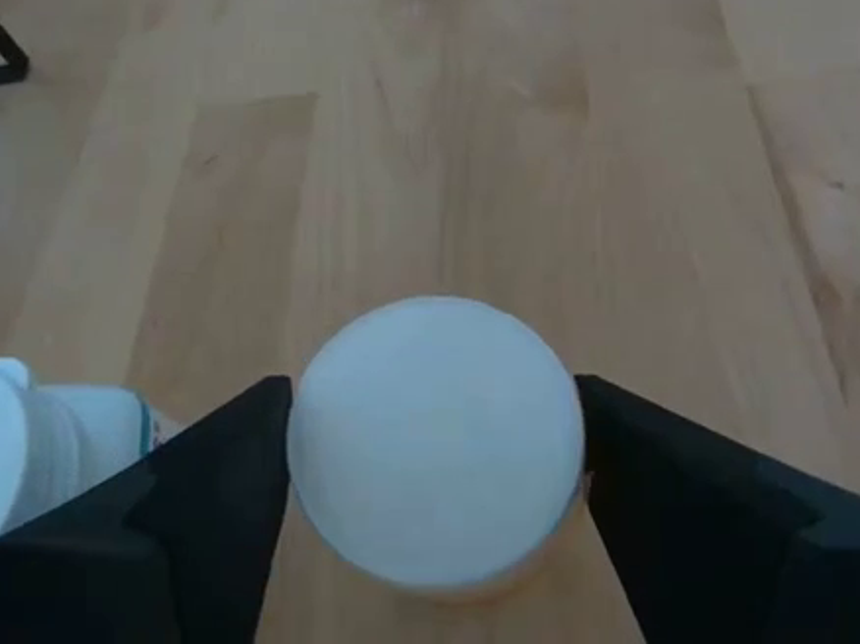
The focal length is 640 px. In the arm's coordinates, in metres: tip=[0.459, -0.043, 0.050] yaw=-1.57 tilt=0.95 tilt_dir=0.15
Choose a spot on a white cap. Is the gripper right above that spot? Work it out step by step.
White cap: at (330, 529)
Spot straight below the gripper: (433, 407)
Offset right in the image ≈ -0.014 m
Offset up in the image ≈ -0.023 m
Image right, in the arm's axes = (cos(yaw), sin(yaw)) = (cos(-1.57), sin(-1.57)) = (0.001, -1.000)
Image up, in the arm's axes = (-sin(yaw), cos(yaw)) = (1.000, 0.001)
Move = offset right × image right + offset up × image up = -0.014 × (0.001, -1.000) + (-0.023) × (1.000, 0.001) = (-0.023, 0.014) m
New position = tip + move = (0.459, -0.043) + (-0.023, 0.014) = (0.436, -0.029) m
Length of the move = √((-0.023)² + 0.014²) = 0.027 m
Lined up (within 0.02 m)? 0.027 ≥ 0.02, so no
